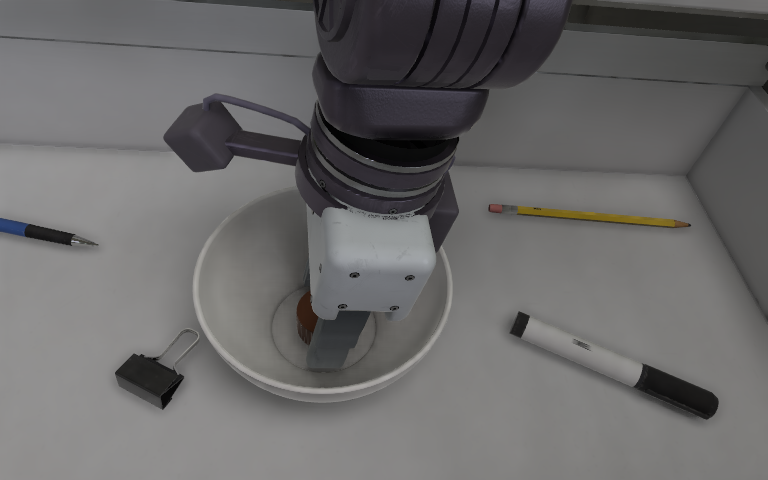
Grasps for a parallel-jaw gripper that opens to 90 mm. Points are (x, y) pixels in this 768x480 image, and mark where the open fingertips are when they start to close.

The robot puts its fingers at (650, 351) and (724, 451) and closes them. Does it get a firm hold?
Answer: Yes

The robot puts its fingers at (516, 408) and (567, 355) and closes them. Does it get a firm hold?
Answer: No

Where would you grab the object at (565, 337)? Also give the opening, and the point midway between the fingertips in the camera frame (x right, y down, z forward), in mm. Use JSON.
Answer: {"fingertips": [[600, 390], [611, 347]], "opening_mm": 37, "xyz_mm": [150, 87, 377]}

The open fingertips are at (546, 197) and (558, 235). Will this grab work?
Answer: Yes

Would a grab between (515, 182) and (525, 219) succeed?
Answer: No

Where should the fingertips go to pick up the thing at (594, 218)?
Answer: [[587, 199], [602, 241]]

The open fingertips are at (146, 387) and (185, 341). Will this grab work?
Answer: No

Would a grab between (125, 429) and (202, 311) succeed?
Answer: Yes

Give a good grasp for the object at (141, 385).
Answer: [[131, 432], [155, 323]]

